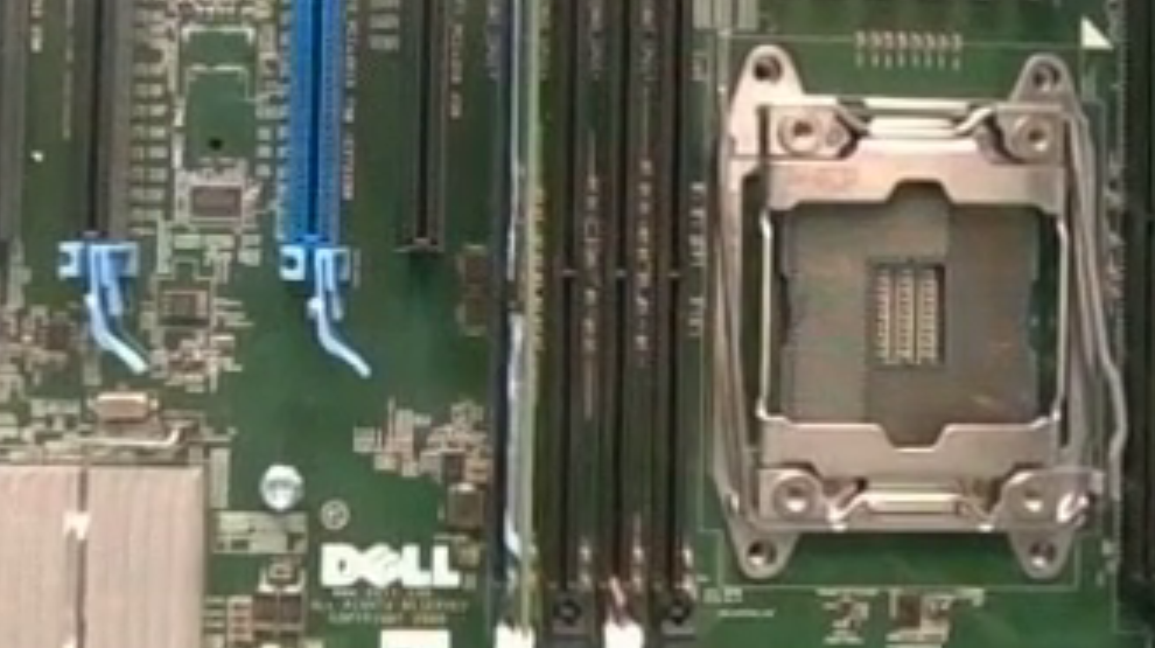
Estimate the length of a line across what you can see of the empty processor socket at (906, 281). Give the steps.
True size ≈ 8.4 cm
Edges: (906, 99), (906, 530)
Apparent size = 530 - 99 = 431 px
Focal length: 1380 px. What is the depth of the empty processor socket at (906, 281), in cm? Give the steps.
Depth = focal length × true size / apparent size = 1380 × 8.4 / 431 = 26.9 cm
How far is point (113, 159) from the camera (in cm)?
26.3
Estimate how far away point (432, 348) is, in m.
0.268
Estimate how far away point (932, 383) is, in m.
0.270
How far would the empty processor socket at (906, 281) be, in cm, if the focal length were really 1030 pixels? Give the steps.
Depth = focal length × true size / apparent size = 1030 × 8.4 / 431 = 20.1 cm
